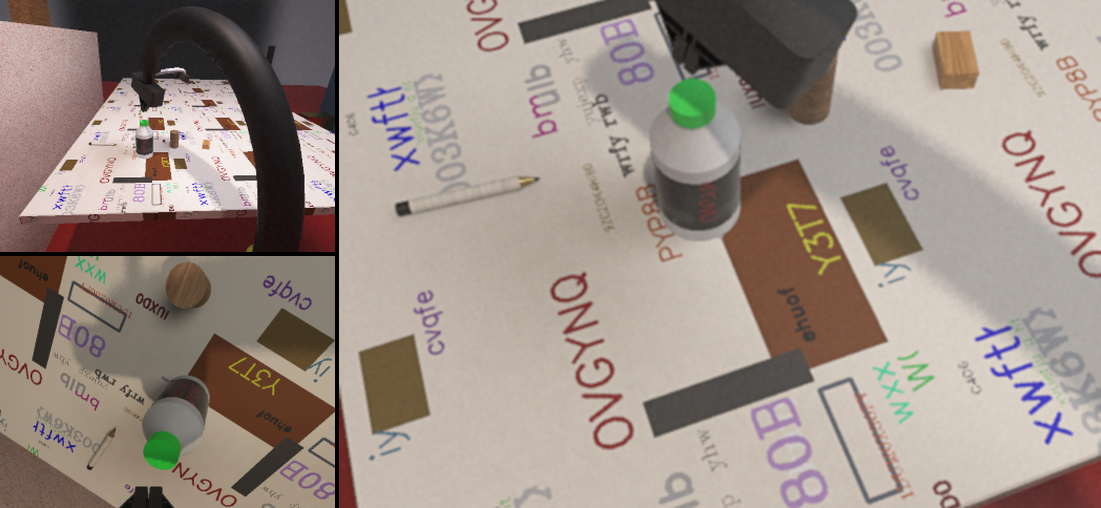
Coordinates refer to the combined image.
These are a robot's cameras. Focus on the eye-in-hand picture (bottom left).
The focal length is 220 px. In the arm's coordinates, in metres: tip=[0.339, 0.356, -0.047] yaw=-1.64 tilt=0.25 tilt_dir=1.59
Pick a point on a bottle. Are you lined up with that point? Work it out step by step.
Bottle: at (175, 422)
Going straight down, the gripper lands at: (164, 458)
Gap right in the image ≈ 0.004 m
Gap up in the image ≈ 0.020 m
Image right, in the arm's axes = (cos(yaw), sin(yaw)) = (cos(-1.64), sin(-1.64)) = (-0.069, -0.998)
Image up, in the arm's axes = (-sin(yaw), cos(yaw)) = (0.998, -0.069)
Move = gap right · image right + gap up · image up = 0.004 · (-0.069, -0.998) + 0.020 · (0.998, -0.069) = (0.020, -0.005) m
New position = tip + move = (0.339, 0.356) + (0.020, -0.005) = (0.359, 0.351) m
Distance to move = √(0.020² + (-0.005)²) = 0.021 m
Lined up (within 0.02 m)? 0.021 ≥ 0.02, so no
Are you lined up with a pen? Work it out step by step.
Pen: at (101, 449)
Going straight down, the gripper lands at: (164, 458)
Gap right in the image ≈ -0.138 m
Gap up in the image ≈ -0.103 m, after correcting for the viewing angle (in raw pixels, the point is above the landing spot)
Image right, in the arm's axes = (cos(yaw), sin(yaw)) = (cos(-1.64), sin(-1.64)) = (-0.069, -0.998)
Image up, in the arm's axes = (-sin(yaw), cos(yaw)) = (0.998, -0.069)
Move = gap right · image right + gap up · image up = -0.138 · (-0.069, -0.998) + (-0.103) · (0.998, -0.069) = (-0.093, 0.145) m
New position = tip + move = (0.339, 0.356) + (-0.093, 0.145) = (0.246, 0.501) m
Distance to move = √((-0.093)² + 0.145²) = 0.172 m
Lined up (within 0.02 m)? 0.172 ≥ 0.02, so no
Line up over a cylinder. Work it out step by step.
Cylinder: at (187, 285)
Going straight down, the gripper lands at: (164, 458)
Gap right in the image ≈ 0.002 m
Gap up in the image ≈ 0.129 m
Image right, in the arm's axes = (cos(yaw), sin(yaw)) = (cos(-1.64), sin(-1.64)) = (-0.069, -0.998)
Image up, in the arm's axes = (-sin(yaw), cos(yaw)) = (0.998, -0.069)
Move = gap right · image right + gap up · image up = 0.002 · (-0.069, -0.998) + 0.129 · (0.998, -0.069) = (0.129, -0.011) m
New position = tip + move = (0.339, 0.356) + (0.129, -0.011) = (0.468, 0.345) m
Distance to move = √(0.129² + (-0.011)²) = 0.129 m
Lined up already (within 0.02 m)? 0.129 ≥ 0.02, so no
